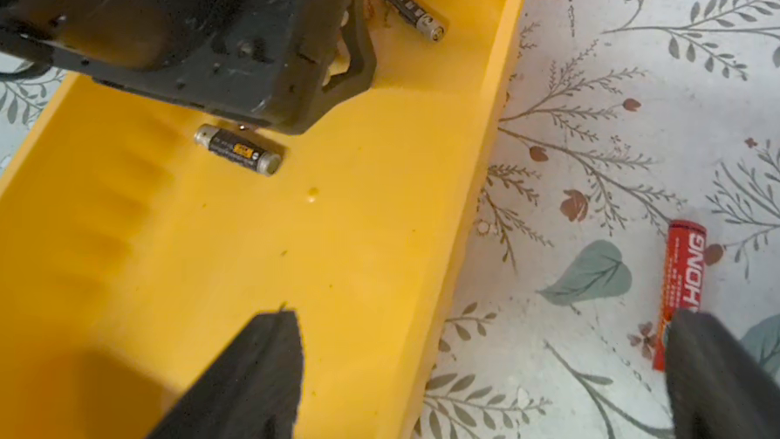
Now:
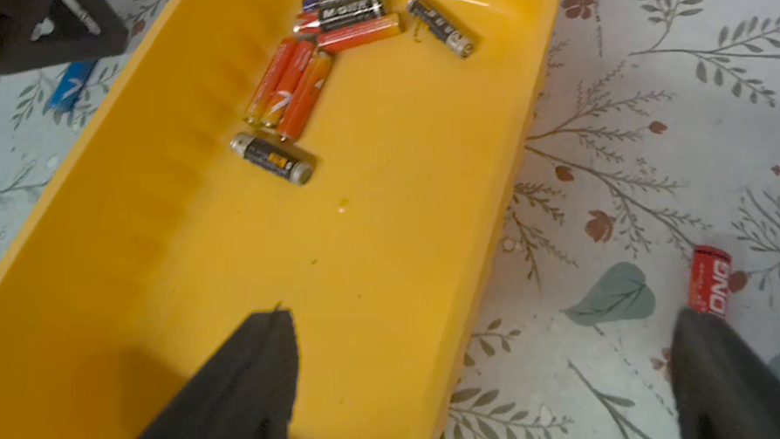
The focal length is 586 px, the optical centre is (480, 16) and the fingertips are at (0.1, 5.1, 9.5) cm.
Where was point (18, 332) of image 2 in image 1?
out of view
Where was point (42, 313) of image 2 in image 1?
out of view
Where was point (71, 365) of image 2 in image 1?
[24, 369]
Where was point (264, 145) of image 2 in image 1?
[229, 136]
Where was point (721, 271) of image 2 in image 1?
[697, 244]
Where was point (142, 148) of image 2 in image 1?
[101, 143]
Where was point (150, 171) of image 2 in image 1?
[110, 167]
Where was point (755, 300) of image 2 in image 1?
[730, 273]
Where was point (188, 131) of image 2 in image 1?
[149, 124]
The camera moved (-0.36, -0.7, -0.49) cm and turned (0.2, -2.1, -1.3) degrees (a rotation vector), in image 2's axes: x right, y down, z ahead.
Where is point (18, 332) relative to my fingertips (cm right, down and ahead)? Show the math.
Same point in image 1: out of view, so can't triangulate
Depth: about 20.7 cm
Right of the camera: about -16.4 cm
Down from the camera: about 10.5 cm
Offset = (right, down, depth) - fingertips = (-16.4, 10.5, 20.7) - (0.1, 5.1, 9.5) = (-16.5, 5.4, 11.2) cm
Between the fingers? no
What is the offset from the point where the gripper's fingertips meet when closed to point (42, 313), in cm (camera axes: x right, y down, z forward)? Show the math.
Same point in image 1: out of view, so can't triangulate
Depth: about 21.4 cm
Right of the camera: about -16.1 cm
Down from the camera: about 10.2 cm
Offset = (right, down, depth) - fingertips = (-16.1, 10.2, 21.4) - (0.1, 5.1, 9.5) = (-16.2, 5.1, 11.9) cm
Between the fingers? no
